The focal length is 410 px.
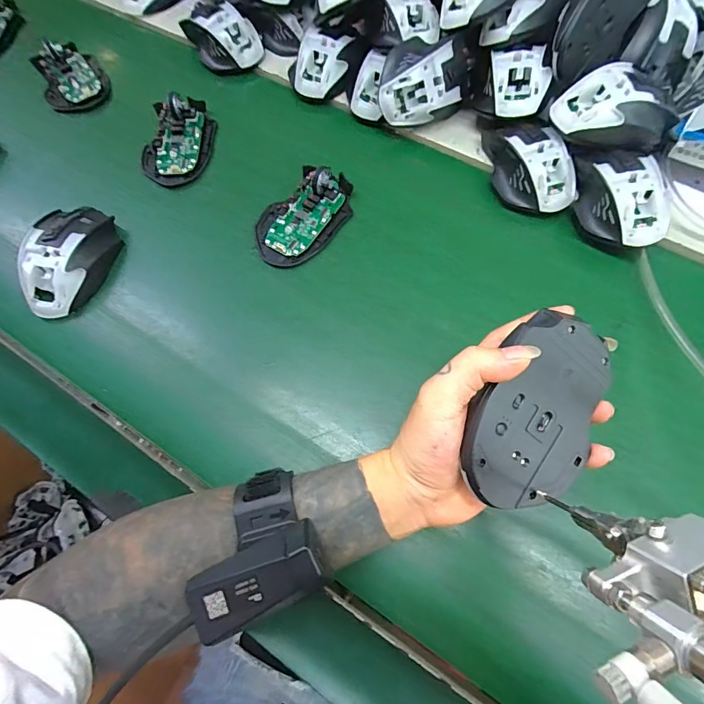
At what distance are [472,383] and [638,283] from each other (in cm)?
26.4

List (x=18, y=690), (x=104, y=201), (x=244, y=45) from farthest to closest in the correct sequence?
(x=244, y=45), (x=104, y=201), (x=18, y=690)

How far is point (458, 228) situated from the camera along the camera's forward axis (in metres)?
0.411

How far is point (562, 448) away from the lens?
0.233 m

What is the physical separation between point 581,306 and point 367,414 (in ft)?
0.723

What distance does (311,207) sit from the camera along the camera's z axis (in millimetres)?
410

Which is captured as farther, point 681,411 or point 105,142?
point 105,142

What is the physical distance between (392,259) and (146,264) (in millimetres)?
246

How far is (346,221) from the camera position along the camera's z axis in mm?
413

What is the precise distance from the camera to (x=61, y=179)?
45.0 centimetres

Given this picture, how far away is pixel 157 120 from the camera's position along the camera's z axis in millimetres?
461

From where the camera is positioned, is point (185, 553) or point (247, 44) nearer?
point (185, 553)

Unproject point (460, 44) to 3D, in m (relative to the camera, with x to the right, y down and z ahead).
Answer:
(0.105, -0.298, 0.399)

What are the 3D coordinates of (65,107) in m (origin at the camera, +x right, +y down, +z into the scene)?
(-0.347, -0.296, 0.497)

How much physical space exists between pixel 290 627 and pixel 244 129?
489 millimetres

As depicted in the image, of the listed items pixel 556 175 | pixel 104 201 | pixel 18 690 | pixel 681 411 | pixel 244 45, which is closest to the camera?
pixel 18 690

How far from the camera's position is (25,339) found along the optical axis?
0.390 metres

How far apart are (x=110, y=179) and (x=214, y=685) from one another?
529mm

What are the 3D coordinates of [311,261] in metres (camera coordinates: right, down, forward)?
(-0.039, -0.089, 0.402)

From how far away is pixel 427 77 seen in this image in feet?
1.308

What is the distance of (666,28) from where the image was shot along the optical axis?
0.383 metres

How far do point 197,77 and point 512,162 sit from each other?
0.384 meters

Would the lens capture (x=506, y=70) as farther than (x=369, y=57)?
No
